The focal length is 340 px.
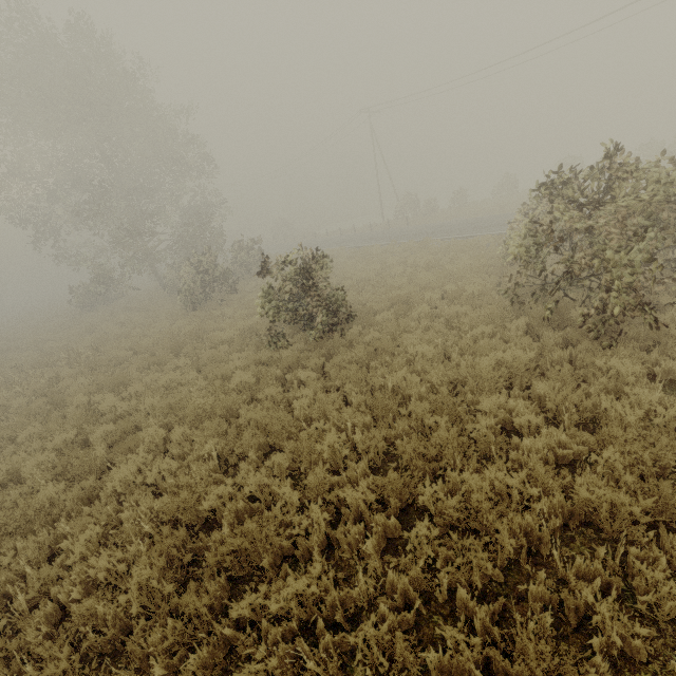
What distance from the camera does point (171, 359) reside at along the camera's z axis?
11.9 metres

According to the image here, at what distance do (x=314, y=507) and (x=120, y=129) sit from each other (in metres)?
32.6

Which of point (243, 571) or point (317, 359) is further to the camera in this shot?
point (317, 359)

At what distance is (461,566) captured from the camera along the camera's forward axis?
3.42 m

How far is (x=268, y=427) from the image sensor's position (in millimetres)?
6223

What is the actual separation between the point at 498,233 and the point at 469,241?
1.76m

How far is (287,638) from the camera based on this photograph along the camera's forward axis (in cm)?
348

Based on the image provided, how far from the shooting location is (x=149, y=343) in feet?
45.1

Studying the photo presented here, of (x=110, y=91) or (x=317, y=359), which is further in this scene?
(x=110, y=91)

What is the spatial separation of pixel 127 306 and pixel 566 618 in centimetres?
2714

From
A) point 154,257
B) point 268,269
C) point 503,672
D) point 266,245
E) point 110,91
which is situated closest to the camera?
point 503,672

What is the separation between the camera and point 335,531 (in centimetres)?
425

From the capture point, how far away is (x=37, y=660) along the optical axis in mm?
3887

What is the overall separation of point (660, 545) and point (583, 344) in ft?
12.9

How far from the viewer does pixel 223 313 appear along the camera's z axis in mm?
16359

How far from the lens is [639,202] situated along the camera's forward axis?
19.5 feet

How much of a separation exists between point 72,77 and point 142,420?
26.0m

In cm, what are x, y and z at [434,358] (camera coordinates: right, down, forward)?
(219, 47, 766)

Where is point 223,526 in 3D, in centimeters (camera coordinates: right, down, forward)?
(-159, 261, 468)

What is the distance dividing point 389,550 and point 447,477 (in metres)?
1.18

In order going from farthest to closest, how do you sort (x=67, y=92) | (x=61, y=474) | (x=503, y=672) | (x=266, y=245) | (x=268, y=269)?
(x=266, y=245), (x=67, y=92), (x=268, y=269), (x=61, y=474), (x=503, y=672)

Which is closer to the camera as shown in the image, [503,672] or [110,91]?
[503,672]

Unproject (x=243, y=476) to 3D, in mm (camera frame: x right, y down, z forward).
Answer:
(-1593, 2340, 5695)
